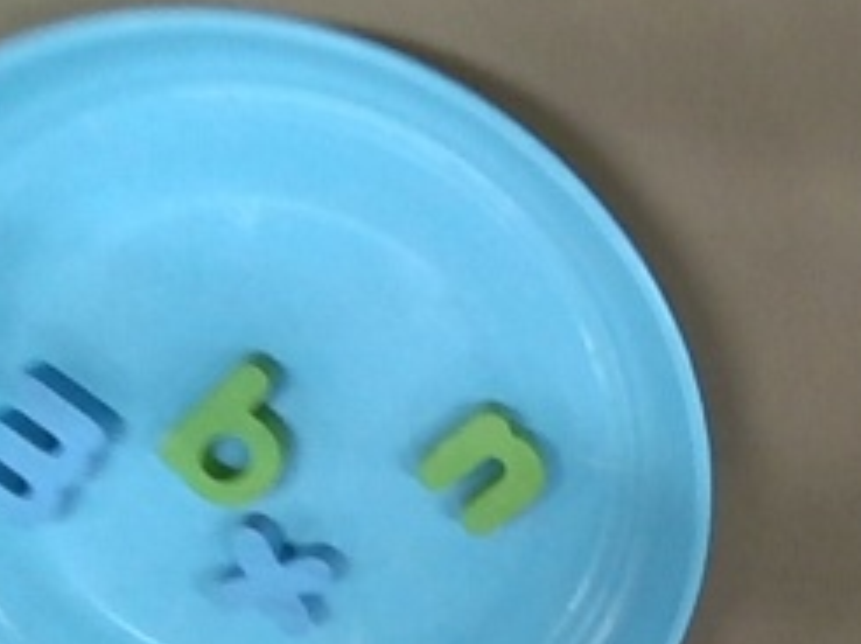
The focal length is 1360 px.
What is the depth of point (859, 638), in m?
0.324
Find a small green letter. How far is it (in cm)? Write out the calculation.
Position in the image: (232, 439)
Edge pixels: (204, 397), (281, 473)
Span in pixels = √((281 − 204)² + (473 − 397)²) = 108 px
Real span ≈ 2.3 cm
Distance from the camera = focal length × real span / span in pixels = 1360 × 2.3 / 108 = 29.0 cm
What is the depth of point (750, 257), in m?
0.291
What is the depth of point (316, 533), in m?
0.311
